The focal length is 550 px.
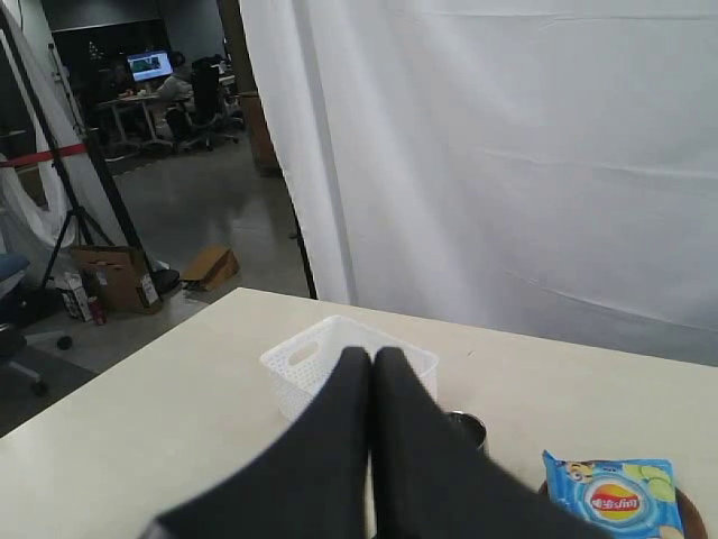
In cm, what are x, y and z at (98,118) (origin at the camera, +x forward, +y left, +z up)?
(557.9, 260.3, 128.6)

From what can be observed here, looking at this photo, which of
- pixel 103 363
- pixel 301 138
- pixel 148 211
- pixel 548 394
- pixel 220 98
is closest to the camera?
pixel 548 394

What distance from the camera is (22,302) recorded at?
129.91 inches

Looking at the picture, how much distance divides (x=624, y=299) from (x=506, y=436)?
509 millimetres

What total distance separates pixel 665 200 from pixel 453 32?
18.35 inches

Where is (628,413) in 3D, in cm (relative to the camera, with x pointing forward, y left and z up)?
(67.9, -32.9, -20.3)

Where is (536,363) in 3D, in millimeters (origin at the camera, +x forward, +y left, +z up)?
(802, -258, -168)

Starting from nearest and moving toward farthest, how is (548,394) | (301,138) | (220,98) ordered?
(548,394) < (301,138) < (220,98)

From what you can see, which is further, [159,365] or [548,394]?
[159,365]

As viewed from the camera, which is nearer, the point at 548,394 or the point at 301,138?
the point at 548,394

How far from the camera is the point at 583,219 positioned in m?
1.02

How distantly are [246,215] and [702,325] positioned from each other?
3.88 metres

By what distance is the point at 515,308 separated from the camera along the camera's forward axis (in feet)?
3.80

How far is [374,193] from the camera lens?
44.35 inches

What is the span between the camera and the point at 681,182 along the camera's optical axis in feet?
3.04

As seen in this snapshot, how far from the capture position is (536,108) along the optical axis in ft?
3.20

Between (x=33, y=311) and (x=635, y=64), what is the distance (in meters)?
3.40

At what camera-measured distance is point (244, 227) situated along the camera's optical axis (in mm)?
4240

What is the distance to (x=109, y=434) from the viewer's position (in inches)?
32.06

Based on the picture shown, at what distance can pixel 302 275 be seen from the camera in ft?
10.62

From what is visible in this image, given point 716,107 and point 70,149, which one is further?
point 70,149

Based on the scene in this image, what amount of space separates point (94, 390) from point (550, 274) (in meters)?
0.85

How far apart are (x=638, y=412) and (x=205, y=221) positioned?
13.660 ft
